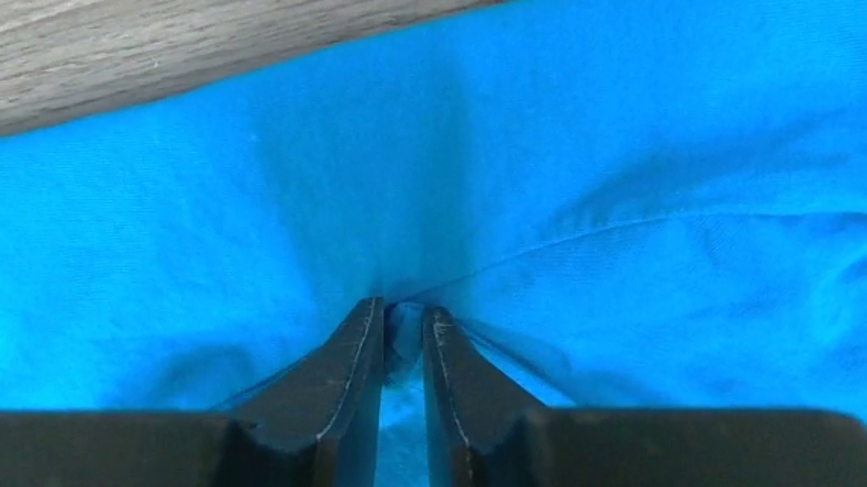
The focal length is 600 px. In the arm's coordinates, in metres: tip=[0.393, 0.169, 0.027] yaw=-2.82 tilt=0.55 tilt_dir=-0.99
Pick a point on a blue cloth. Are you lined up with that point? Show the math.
Blue cloth: pixel (629, 169)
Spot straight below the gripper: (404, 309)
Error right in the picture ≈ 0.052 m
Error up in the picture ≈ 0.040 m
Picture right, in the arm's axes = (cos(yaw), sin(yaw)) = (cos(-2.82), sin(-2.82)) = (-0.949, -0.316)
Picture up, in the arm's axes = (-sin(yaw), cos(yaw)) = (0.316, -0.949)
Move = error right × picture right + error up × picture up = 0.052 × (-0.949, -0.316) + 0.040 × (0.316, -0.949) = (-0.037, -0.054) m
Target = tip + move = (0.393, 0.169) + (-0.037, -0.054) = (0.356, 0.115) m
Length of the move = √((-0.037)² + (-0.054)²) = 0.065 m
Lined up (within 0.02 m)? 0.065 ≥ 0.02, so no
